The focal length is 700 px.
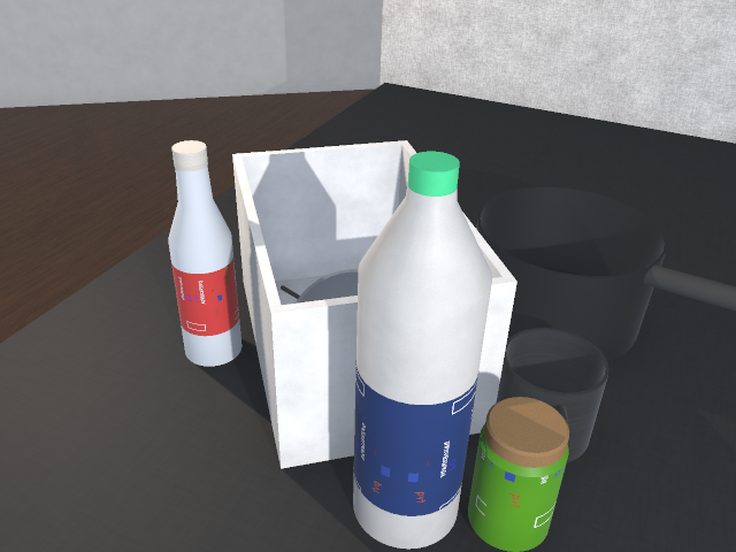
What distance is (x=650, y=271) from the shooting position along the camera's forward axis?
0.693 m

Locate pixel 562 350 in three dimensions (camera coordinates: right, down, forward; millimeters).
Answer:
(185, 70, 661)

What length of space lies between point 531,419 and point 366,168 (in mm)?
387

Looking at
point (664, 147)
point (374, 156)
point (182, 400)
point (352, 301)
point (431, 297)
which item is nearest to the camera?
point (431, 297)

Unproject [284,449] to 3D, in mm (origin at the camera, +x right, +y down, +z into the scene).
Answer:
(-72, 149, 602)

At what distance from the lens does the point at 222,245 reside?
661 mm

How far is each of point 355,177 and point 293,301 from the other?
162mm

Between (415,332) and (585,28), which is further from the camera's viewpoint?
(585,28)

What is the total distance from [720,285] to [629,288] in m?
0.081

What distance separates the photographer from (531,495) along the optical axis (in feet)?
1.664

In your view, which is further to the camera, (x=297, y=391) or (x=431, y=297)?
(x=297, y=391)

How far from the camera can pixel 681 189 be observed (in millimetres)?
1109

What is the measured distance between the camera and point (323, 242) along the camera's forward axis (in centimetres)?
84.3

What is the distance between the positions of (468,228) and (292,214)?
40.7cm

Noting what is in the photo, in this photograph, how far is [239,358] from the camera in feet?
2.419

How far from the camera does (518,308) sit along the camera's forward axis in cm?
72.4

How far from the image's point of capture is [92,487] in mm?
592
